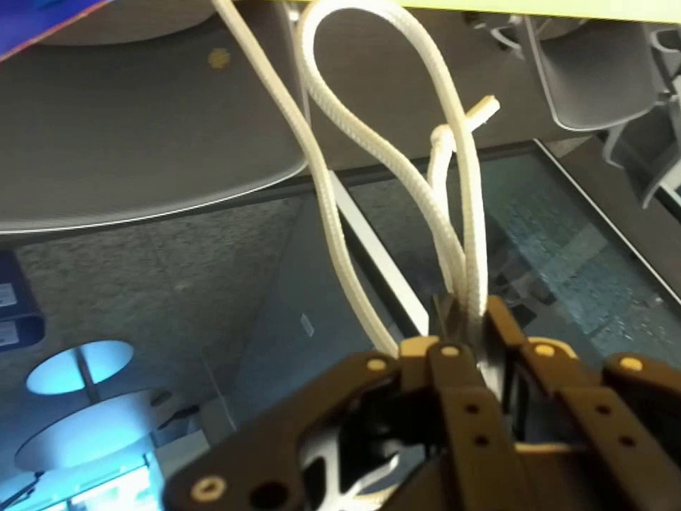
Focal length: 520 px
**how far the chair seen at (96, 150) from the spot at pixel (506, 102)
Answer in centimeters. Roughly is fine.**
Roughly 324cm in a straight line.

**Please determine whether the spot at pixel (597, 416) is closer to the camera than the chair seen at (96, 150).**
yes

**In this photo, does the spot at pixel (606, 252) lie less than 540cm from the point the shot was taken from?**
yes

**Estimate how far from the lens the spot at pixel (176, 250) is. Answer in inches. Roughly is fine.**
Its depth is about 114in.

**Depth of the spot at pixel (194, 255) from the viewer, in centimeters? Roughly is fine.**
It's 302cm away.

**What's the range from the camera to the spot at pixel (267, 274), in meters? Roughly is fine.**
About 3.57m from the camera.

